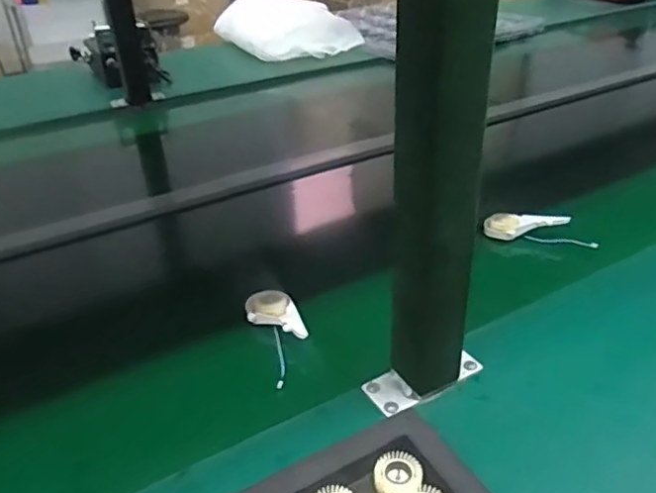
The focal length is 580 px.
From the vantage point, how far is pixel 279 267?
139.7 centimetres

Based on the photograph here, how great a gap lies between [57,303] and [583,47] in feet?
5.355

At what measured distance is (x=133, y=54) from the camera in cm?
113.2

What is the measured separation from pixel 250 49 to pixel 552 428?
114.7 centimetres

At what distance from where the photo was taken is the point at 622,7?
5.533 ft

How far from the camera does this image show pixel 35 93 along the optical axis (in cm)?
159.9

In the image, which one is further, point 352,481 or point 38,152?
point 38,152

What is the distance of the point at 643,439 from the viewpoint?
0.446 meters

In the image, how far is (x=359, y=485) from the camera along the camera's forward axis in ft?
1.276

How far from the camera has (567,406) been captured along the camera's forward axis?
1.530ft

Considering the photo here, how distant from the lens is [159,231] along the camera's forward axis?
143.1 cm

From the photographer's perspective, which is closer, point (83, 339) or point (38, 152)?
point (38, 152)

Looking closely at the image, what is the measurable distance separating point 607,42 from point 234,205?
49.07 inches

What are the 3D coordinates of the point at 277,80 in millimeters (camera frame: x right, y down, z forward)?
(-118, -389, 1363)

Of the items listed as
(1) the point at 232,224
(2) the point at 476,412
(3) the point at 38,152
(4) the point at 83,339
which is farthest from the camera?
(4) the point at 83,339

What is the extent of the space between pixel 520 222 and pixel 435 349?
0.932 feet

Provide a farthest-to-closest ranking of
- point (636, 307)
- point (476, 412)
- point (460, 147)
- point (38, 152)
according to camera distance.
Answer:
point (38, 152), point (636, 307), point (476, 412), point (460, 147)

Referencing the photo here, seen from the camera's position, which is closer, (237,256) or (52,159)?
(52,159)

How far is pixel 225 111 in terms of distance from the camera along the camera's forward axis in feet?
4.372

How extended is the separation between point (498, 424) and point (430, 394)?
0.057 m

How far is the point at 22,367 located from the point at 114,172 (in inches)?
21.88

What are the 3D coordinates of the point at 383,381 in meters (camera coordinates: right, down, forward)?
(0.046, 0.112, 0.477)

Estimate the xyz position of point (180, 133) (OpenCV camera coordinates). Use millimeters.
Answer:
(-328, -253, 1301)
